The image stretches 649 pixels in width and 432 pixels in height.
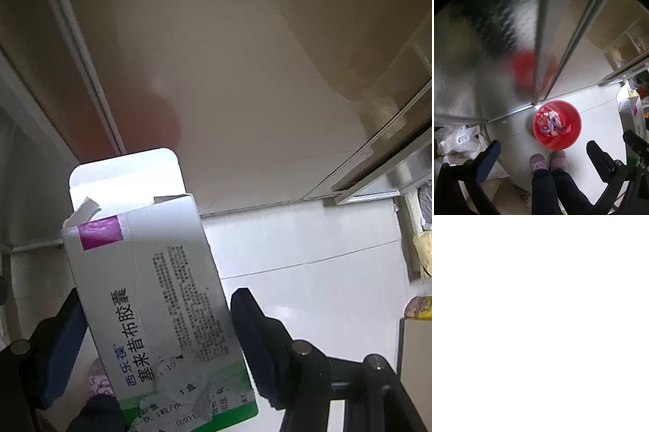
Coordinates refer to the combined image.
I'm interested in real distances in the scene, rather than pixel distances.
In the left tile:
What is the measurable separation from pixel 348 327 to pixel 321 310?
11.7cm

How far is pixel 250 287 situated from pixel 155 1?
2.109ft

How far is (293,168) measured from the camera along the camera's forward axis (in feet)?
1.48

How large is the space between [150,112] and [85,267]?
0.573 ft

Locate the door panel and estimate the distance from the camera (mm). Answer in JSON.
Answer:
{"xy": [141, 122], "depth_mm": 240}

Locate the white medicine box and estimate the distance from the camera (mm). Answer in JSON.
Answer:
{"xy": [154, 288], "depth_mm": 102}

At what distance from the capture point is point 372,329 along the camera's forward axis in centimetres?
69.0

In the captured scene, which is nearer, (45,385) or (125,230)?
(45,385)

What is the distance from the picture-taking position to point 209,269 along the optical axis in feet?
0.36

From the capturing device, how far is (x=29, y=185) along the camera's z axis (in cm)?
28.5

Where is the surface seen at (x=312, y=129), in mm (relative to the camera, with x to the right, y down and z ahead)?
(128, -108, 325)

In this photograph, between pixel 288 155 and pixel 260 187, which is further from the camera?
pixel 260 187

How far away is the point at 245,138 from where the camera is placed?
0.32 m

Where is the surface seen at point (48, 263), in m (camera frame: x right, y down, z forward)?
(-0.432, 0.124, 0.602)

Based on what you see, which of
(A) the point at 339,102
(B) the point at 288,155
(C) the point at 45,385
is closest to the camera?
(C) the point at 45,385

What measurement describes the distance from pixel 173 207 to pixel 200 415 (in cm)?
8.9

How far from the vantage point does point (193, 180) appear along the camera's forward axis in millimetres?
414

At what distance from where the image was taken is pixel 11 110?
6.19 inches

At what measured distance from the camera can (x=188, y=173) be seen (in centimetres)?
38.9
